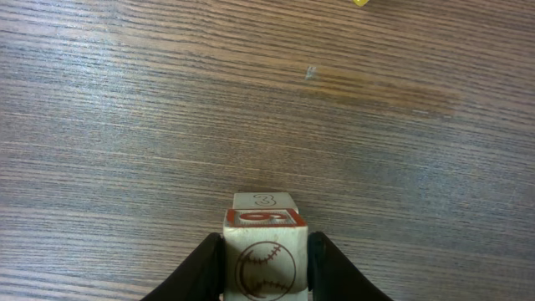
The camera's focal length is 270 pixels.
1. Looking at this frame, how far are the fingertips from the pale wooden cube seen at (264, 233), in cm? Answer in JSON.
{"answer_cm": 0.7}
